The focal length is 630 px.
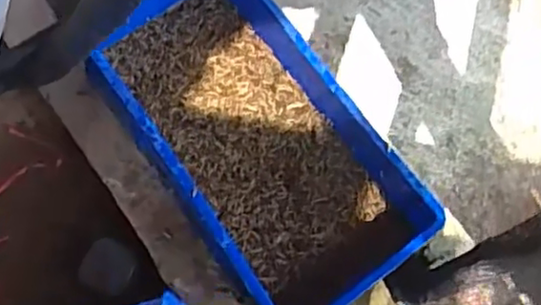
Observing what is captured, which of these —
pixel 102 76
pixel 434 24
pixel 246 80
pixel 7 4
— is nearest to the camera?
pixel 102 76

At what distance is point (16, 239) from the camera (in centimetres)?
137.4

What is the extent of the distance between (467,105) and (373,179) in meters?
0.457

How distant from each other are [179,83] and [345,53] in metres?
0.468

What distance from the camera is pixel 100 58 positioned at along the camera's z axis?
1.083 m

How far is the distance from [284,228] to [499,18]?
0.843 m

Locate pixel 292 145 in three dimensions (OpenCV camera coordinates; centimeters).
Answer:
(4.1, -1.3, 118.1)

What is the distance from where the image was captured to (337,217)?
1151 millimetres

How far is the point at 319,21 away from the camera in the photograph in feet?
5.079

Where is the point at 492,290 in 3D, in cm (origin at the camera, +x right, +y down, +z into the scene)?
(42.2, 26.1, 120.5)

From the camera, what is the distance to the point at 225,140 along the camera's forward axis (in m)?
1.181

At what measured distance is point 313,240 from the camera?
1.131 meters

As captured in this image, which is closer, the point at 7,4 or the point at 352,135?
the point at 352,135

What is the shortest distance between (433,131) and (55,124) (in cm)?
85.1

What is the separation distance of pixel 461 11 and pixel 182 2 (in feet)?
2.389

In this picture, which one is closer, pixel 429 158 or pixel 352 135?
pixel 352 135

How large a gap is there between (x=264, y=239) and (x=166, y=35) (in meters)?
0.457

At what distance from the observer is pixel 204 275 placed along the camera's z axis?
117.2 centimetres

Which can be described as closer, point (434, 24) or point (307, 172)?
point (307, 172)

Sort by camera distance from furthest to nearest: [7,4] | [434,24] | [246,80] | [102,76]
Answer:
[434,24] → [7,4] → [246,80] → [102,76]

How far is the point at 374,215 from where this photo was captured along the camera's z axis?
115.6cm

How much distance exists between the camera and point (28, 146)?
139.1 cm

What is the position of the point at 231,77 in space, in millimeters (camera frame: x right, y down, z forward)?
(-77, -146, 1231)
